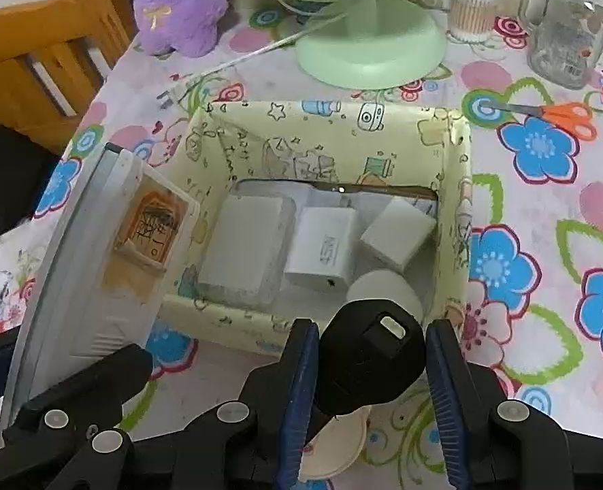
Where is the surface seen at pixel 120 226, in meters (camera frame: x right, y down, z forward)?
(-0.052, -0.005, 0.112)

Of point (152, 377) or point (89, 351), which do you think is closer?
point (89, 351)

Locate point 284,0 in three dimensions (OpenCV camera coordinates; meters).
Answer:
(-0.034, -0.335, 0.509)

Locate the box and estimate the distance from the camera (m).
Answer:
[457,197], 0.233 m

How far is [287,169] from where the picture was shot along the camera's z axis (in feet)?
1.077

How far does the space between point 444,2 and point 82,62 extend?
59.8 cm

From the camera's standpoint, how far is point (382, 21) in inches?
16.57

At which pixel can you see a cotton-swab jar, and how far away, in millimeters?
(474, 7), 377 millimeters

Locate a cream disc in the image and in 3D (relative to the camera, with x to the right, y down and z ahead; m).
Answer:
[334, 446], at (0.018, 0.133, 0.256)

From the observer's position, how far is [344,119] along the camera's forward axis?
0.273 meters

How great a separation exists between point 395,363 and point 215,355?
219mm

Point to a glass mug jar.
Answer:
[576,27]

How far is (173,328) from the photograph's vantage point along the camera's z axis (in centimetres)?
28.3

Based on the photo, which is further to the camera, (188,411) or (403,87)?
(403,87)

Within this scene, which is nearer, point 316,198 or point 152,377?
point 152,377

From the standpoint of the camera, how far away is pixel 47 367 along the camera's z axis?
100mm

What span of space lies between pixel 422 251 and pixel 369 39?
25.6 centimetres

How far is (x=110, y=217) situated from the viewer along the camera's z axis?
0.108m

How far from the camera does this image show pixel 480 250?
1.007 ft

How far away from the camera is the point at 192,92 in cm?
45.2
